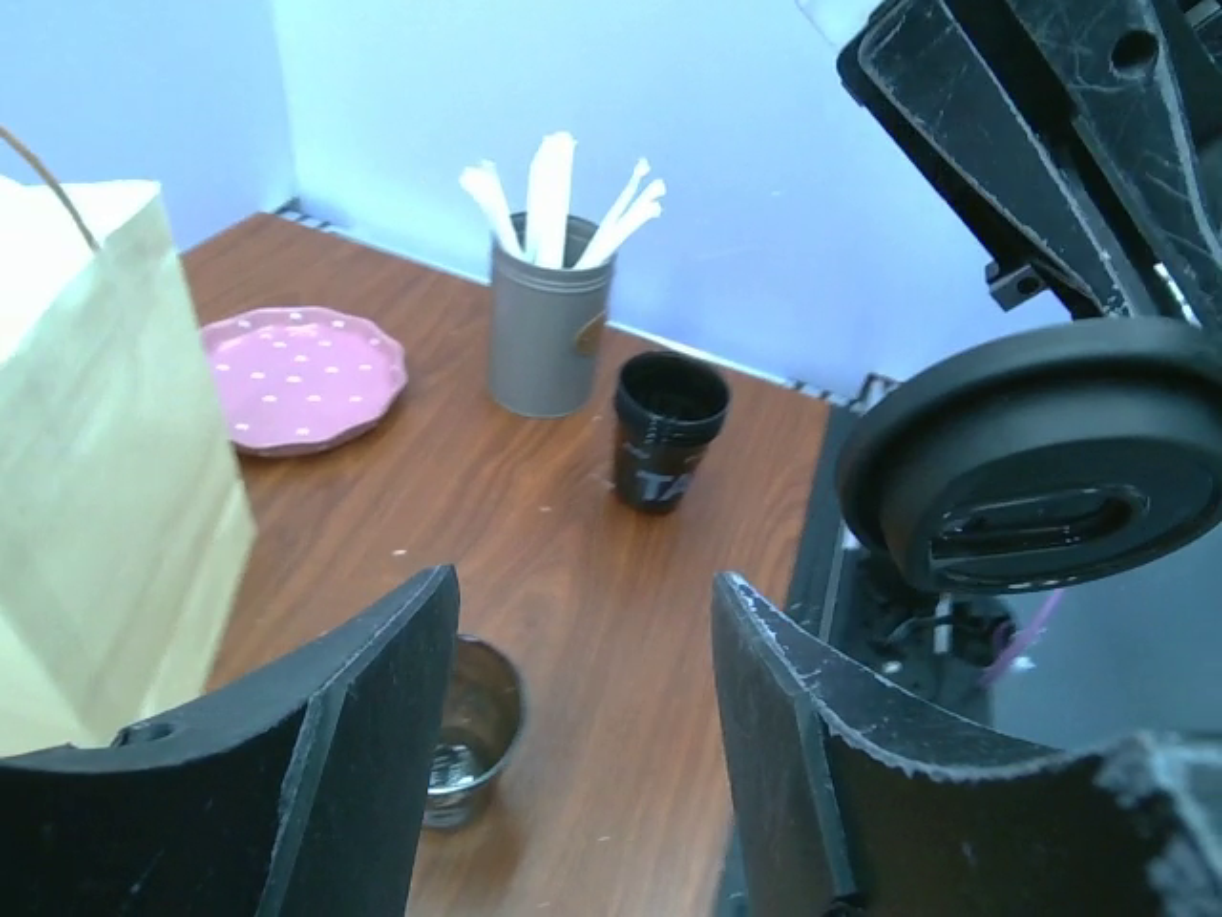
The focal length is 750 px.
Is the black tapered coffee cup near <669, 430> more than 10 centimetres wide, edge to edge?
No.
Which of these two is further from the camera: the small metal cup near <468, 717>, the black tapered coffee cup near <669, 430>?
The black tapered coffee cup.
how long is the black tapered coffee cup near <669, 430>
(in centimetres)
13.2 centimetres.
